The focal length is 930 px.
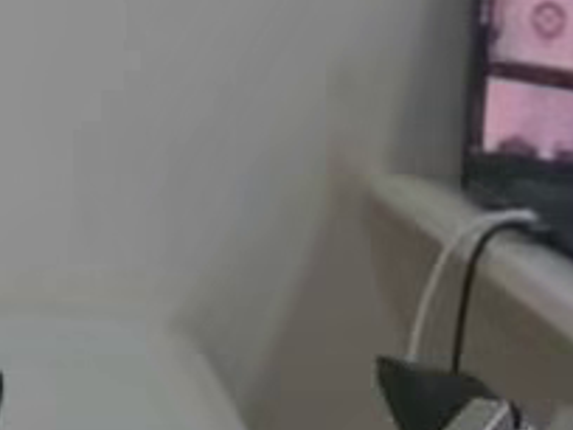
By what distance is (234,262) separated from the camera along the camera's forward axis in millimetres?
773

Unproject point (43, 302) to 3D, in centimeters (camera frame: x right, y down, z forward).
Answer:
(-19.4, 6.9, 72.0)

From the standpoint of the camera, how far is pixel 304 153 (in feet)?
2.515

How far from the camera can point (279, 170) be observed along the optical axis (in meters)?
0.763

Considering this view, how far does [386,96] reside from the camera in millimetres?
778

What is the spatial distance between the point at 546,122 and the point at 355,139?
147 millimetres

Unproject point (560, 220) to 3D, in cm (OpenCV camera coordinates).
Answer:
(18.1, 0.3, 66.0)

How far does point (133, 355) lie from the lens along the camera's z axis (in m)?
0.690

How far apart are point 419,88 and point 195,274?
241 mm

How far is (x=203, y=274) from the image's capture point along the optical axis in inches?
30.13

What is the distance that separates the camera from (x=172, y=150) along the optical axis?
0.723 meters

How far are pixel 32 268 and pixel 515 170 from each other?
0.382 metres

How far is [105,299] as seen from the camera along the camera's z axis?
0.740 metres

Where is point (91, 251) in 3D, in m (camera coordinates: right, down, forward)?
(-0.156, 0.029, 0.723)

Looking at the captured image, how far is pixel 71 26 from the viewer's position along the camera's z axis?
66.5cm
